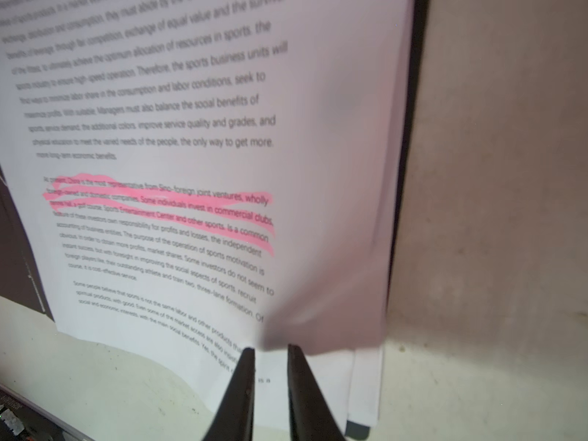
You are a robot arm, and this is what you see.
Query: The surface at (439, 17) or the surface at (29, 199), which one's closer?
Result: surface at (439, 17)
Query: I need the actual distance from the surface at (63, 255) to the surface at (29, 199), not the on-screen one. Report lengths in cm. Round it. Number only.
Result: 4
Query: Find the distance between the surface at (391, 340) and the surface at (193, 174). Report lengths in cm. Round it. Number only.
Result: 10
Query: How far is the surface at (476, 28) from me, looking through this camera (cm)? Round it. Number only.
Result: 6
